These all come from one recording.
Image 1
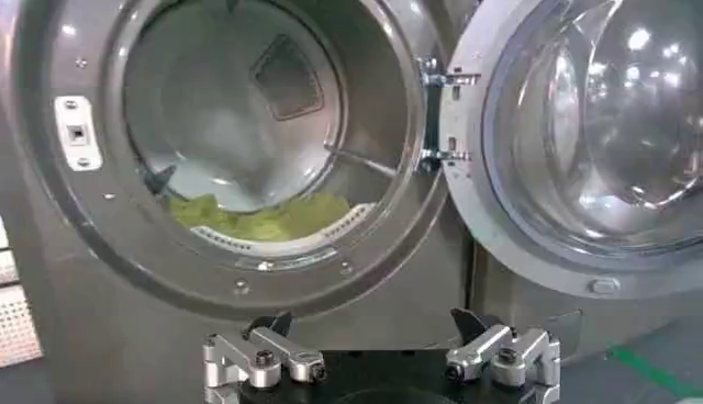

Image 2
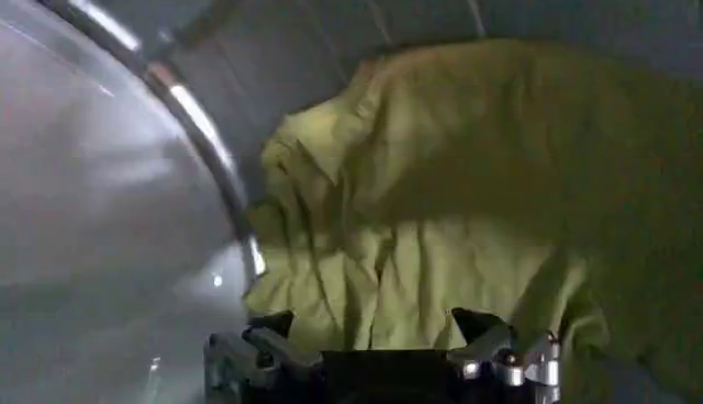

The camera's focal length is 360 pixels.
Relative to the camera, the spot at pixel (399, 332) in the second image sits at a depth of 218 millimetres.
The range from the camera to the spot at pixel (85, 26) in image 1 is 34 millimetres.
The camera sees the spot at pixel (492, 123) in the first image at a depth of 46 millimetres.
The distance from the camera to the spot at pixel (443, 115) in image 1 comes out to 48 millimetres.
